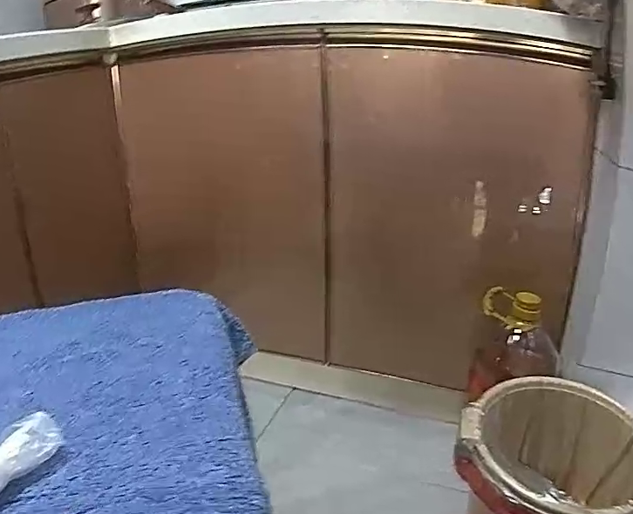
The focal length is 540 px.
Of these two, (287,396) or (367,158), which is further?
(287,396)

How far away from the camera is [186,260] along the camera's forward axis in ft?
3.697

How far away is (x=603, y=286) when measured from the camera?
0.682 m

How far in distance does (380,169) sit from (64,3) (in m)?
1.010

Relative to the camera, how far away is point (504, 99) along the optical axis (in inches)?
31.93

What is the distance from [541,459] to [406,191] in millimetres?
492

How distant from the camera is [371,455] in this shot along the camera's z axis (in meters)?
0.963

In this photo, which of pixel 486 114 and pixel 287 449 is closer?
pixel 486 114

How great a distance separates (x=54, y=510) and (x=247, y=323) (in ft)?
2.884

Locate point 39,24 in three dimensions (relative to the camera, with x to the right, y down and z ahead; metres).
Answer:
(-0.803, -0.774, 1.402)

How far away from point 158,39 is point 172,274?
1.681ft

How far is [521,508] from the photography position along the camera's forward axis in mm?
511

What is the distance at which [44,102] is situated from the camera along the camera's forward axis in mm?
862

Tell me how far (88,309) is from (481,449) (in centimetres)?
46.3

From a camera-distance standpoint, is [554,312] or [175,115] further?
[175,115]

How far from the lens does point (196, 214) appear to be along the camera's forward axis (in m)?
1.080

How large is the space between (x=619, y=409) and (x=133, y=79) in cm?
103.7

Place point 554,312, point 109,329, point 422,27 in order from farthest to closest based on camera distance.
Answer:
point 554,312, point 422,27, point 109,329

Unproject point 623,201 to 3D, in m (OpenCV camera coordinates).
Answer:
(0.409, -0.096, 0.634)

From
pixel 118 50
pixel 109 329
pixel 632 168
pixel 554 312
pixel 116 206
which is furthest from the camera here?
pixel 116 206

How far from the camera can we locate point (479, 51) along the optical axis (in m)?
0.797

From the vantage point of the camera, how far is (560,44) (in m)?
0.740

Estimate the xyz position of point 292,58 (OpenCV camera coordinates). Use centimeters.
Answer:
(-3.3, -35.3, 90.5)
